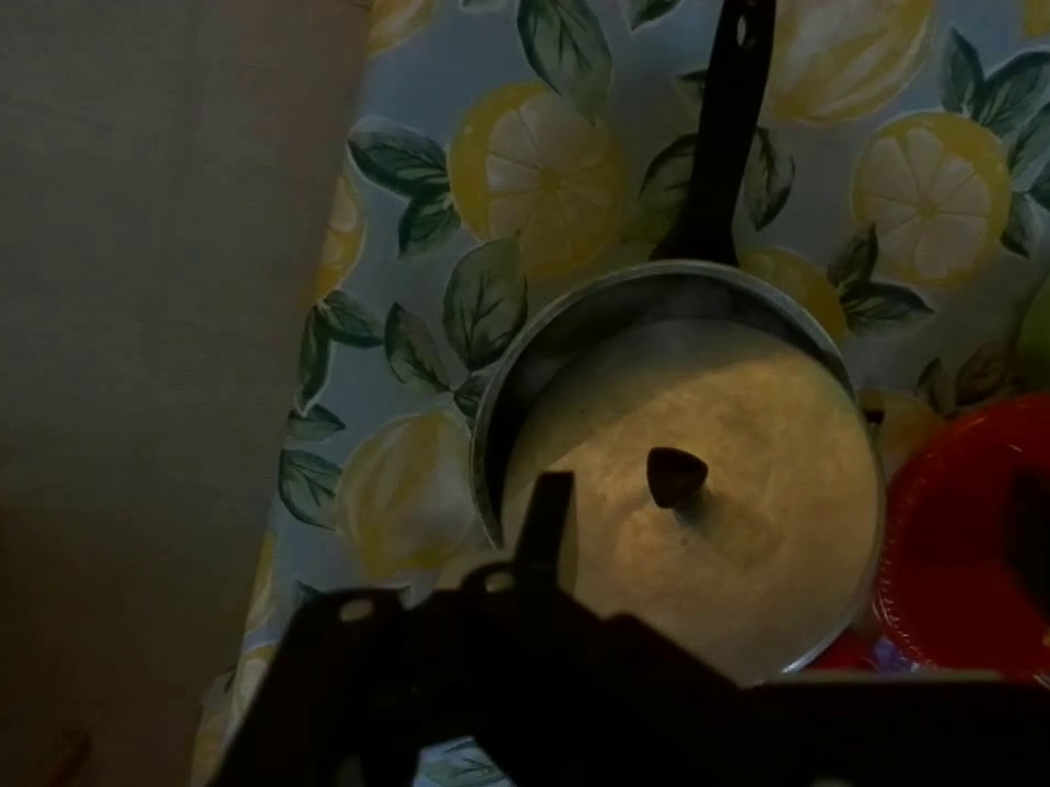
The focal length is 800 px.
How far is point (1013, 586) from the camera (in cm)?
42.0
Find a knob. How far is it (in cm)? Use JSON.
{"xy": [676, 477], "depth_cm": 28.1}
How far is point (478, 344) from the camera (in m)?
0.364
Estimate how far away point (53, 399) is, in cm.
110.2
